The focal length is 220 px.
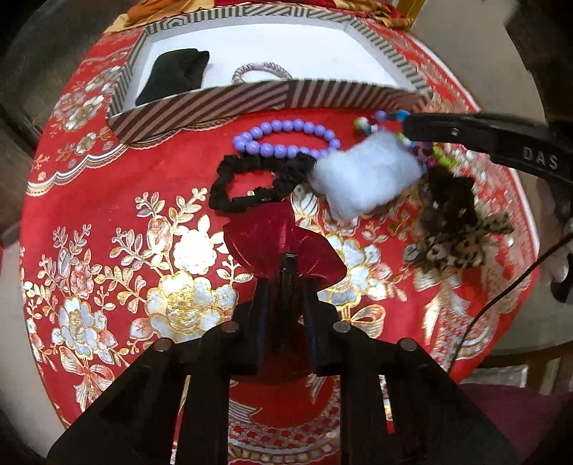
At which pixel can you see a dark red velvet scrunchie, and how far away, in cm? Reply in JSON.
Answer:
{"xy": [279, 243], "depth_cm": 12.7}

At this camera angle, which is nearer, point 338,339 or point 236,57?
point 338,339

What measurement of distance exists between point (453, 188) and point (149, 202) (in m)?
0.26

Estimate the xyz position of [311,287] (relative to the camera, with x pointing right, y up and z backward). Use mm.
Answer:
(14, -27, -110)

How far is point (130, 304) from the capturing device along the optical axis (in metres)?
0.12

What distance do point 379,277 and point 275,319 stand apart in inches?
3.20

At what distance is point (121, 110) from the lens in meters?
0.13

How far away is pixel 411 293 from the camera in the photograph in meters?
0.15

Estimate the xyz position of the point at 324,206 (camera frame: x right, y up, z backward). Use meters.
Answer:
(0.029, 0.019, -0.155)

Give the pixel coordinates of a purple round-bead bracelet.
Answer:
(287, 140)

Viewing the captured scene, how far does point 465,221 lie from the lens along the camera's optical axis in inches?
5.92

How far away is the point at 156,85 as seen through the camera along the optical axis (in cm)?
12.1

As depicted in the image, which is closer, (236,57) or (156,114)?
(156,114)

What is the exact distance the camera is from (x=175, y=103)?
0.13 meters

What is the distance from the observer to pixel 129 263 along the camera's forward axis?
125mm

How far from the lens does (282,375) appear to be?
121mm

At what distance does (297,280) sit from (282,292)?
0.41 inches

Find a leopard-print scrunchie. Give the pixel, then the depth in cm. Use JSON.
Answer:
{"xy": [467, 250], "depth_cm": 12.2}

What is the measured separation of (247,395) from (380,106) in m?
0.28

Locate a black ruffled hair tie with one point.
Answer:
[251, 186]

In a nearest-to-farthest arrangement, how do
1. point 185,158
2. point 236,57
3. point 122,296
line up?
point 122,296
point 185,158
point 236,57
